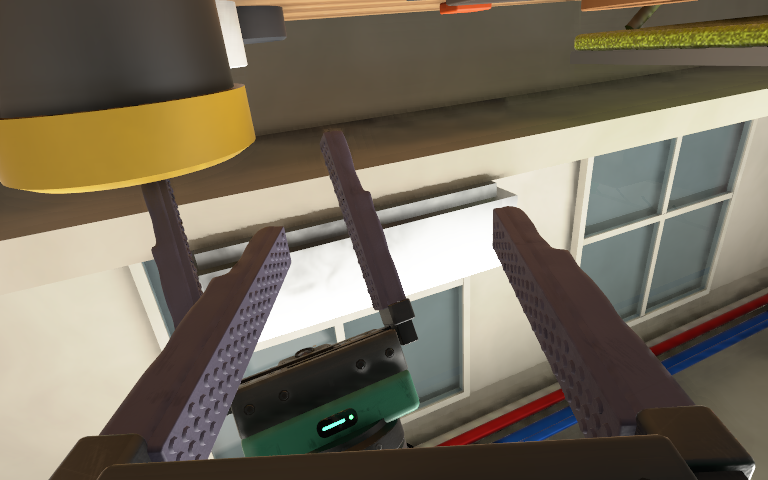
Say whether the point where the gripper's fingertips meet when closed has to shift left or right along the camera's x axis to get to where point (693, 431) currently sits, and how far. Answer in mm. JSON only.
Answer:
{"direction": "right", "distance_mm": 47}

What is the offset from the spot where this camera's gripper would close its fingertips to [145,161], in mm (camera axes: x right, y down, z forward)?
(-94, -29, -5)

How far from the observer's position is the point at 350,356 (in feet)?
0.653

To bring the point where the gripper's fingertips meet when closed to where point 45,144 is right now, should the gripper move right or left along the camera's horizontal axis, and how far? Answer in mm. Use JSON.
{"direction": "left", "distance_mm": 124}

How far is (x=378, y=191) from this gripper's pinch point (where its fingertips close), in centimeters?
64.7

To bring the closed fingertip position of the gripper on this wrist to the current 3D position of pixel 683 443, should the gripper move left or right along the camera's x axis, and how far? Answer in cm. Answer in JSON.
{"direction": "right", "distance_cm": 4.5}

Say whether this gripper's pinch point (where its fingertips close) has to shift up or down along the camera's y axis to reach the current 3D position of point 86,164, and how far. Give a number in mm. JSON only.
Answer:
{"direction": "up", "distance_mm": 26}

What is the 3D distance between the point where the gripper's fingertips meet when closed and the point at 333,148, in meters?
0.081

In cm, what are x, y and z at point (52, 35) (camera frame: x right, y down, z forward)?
(-11.2, -6.9, 14.3)

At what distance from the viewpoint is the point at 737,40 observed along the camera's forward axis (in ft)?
1.826

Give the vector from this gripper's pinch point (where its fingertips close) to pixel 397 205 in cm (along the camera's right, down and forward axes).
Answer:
(2.4, -6.5, 65.1)

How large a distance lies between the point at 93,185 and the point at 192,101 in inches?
1.93

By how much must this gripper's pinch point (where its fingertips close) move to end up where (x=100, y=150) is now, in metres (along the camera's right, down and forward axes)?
(-0.106, -0.031, -0.012)

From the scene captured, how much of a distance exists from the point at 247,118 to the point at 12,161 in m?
0.091

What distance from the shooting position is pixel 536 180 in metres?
1.654

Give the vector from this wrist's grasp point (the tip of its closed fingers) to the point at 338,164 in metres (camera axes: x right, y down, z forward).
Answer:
(-0.026, -0.039, 0.058)

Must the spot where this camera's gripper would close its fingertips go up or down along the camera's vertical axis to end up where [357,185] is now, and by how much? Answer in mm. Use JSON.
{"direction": "up", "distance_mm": 28}

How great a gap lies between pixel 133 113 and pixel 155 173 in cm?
2.3

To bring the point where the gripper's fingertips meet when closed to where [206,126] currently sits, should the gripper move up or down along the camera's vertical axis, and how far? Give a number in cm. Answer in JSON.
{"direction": "up", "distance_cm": 4.6}

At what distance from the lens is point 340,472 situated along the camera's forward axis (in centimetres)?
5.8
